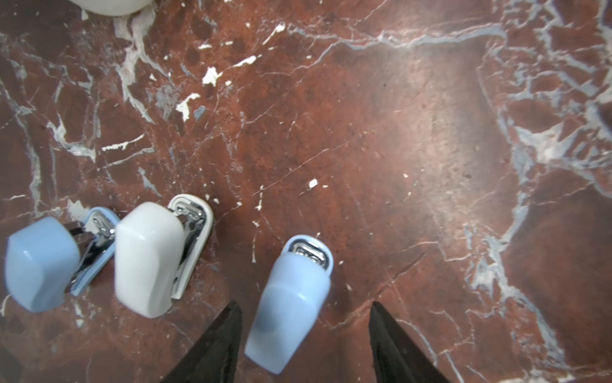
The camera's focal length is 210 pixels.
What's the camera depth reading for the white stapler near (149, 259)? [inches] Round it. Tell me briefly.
That's 4 in.

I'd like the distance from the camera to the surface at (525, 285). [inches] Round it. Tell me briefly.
Its depth is about 4 in.

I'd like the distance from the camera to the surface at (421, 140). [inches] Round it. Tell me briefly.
It's about 4 in away.

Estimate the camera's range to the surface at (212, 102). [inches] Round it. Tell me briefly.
Depth: 5 in.

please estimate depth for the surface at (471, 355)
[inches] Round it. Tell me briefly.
4 in, roughly.

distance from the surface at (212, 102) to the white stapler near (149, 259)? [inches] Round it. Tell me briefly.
About 3 in, straight-line.

